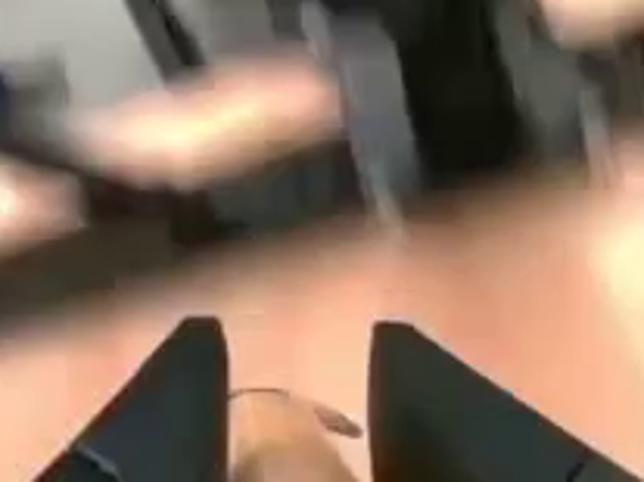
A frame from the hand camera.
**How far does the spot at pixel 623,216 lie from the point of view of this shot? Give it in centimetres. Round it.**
Around 48cm

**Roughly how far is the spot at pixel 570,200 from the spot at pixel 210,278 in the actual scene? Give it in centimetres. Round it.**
Around 19cm

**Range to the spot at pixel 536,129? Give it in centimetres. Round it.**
Around 52cm

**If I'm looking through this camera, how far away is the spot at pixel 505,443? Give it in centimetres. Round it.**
Around 8cm

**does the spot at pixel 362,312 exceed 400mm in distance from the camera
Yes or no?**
Yes

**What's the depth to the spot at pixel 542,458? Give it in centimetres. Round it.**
Around 8cm

